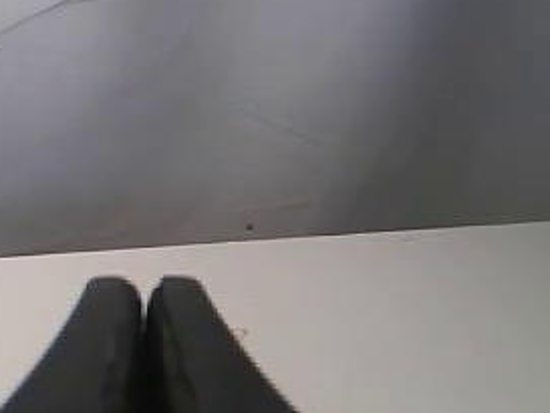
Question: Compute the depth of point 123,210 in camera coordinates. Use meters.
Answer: It's about 0.894 meters away.

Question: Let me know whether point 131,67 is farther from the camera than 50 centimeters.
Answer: Yes.

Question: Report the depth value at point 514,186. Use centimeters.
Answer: That's 95.1 centimeters.

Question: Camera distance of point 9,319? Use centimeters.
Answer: That's 62.6 centimeters.

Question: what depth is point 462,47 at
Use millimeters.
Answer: Maybe 886 millimeters.

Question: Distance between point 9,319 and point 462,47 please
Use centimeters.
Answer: Looks like 47.0 centimeters.

